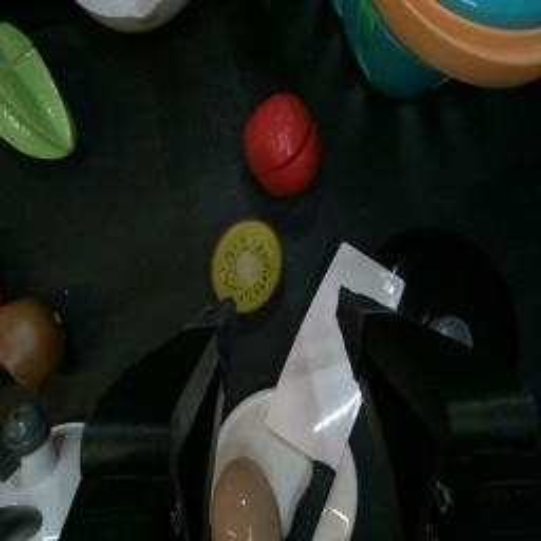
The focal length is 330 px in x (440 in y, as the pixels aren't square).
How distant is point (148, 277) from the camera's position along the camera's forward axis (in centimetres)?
27.6

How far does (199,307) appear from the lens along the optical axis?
0.896 feet

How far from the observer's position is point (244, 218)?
0.905 ft

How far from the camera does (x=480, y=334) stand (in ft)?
0.866

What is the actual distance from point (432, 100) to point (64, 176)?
31.9 cm

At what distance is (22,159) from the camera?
0.286 m

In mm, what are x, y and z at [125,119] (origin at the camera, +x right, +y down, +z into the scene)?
(-126, -99, 287)

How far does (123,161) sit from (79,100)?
6.0 centimetres

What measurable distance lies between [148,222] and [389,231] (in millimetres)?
201

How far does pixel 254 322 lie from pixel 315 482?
0.331ft

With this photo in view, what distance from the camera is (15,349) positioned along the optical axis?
0.765ft

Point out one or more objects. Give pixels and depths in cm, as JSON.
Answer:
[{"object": "red tomato", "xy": [282, 140], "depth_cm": 24.0}, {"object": "green starfruit slice", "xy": [39, 96], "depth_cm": 25.3}, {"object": "brown egg", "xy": [246, 508], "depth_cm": 21.3}]

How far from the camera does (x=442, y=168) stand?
0.899ft

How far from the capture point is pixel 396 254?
27.0 cm

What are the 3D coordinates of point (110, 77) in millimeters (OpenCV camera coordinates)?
(-141, -129, 291)
